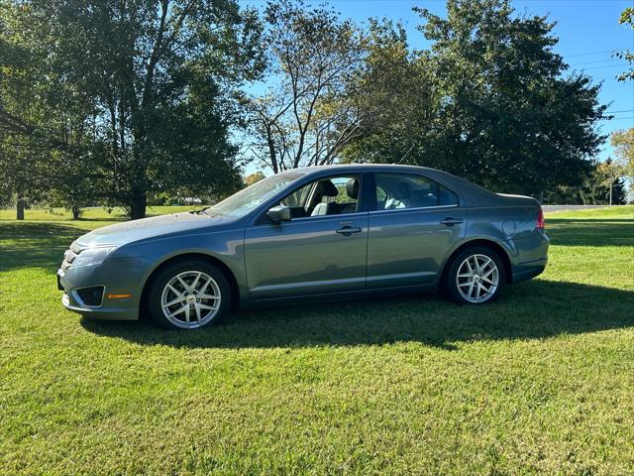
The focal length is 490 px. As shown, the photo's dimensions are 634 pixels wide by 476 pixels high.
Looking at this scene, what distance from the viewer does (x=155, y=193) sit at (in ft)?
57.4

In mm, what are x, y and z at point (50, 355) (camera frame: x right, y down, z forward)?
(-2118, 931, 3861)

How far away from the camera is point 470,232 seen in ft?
17.6

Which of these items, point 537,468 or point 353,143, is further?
point 353,143

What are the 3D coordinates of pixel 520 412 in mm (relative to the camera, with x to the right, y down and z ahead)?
(1233, 1053, 2947)

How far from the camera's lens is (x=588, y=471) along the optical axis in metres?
2.40

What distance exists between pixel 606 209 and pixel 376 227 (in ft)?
139

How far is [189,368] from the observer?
361 cm

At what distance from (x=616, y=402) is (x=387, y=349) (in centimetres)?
160

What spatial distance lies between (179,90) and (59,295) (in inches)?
495

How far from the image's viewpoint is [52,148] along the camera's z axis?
16844 millimetres

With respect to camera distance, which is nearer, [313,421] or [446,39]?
[313,421]

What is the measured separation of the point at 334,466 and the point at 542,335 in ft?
8.98

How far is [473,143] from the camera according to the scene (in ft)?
82.0

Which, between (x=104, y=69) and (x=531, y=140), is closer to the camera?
(x=104, y=69)

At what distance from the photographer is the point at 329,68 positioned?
718 inches

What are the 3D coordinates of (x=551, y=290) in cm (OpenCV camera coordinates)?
(298, 66, 619)

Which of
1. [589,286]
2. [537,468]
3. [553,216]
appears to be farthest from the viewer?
[553,216]

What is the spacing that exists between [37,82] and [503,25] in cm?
2184

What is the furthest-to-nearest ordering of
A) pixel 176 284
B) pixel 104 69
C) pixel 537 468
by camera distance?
pixel 104 69 → pixel 176 284 → pixel 537 468

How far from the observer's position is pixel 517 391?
323 cm

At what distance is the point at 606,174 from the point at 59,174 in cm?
7271

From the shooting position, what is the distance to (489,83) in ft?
84.8
